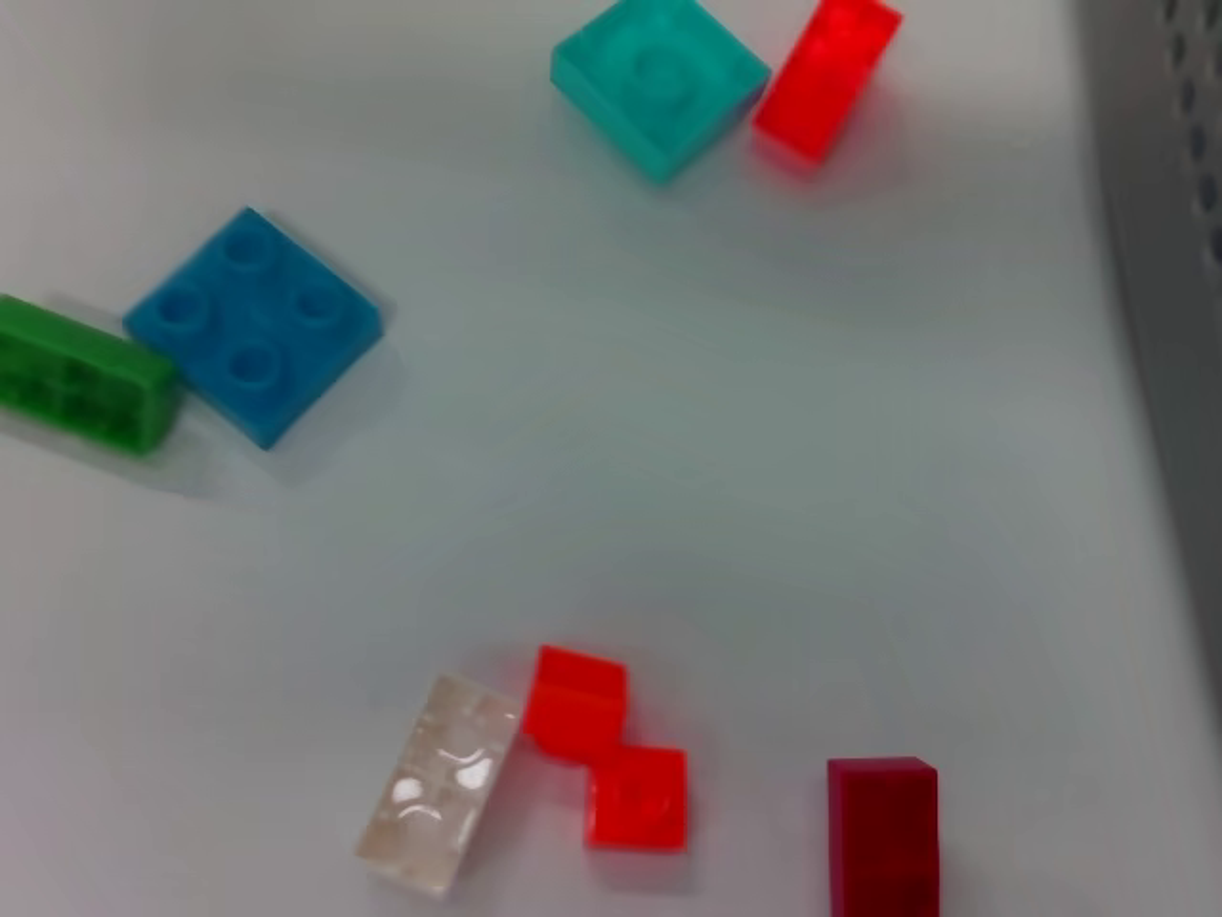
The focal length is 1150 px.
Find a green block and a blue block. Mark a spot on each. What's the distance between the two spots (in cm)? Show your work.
Green block: at (69, 373), depth ≈ 19.0 cm
Blue block: at (260, 329), depth ≈ 19.9 cm
Difference across the image ≈ 2.9 cm
Depth difference = 19.9 - 19.0 = 0.9 cm
Distance = sqrt(difference across the image^2 + depth difference^2) = sqrt(2.9^2 + 0.9^2) = 3.0 cm
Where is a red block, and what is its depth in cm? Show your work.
Position in the image: (821, 81)
Opposite edges: (792, 53), (860, 92)
Span in the image = sqrt((860 - 792)^2 + (92 - 53)^2) = 78 px
Real span ≈ 1.5 cm
Depth = focal length * real span / span in the image = 1150 * 1.5 / 78 = 22.1 cm
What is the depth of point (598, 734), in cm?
18.2
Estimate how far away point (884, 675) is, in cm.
20.4
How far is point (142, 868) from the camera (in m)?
0.178
